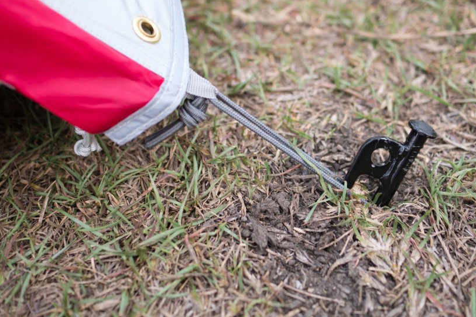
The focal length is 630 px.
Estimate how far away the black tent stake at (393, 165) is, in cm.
44.5
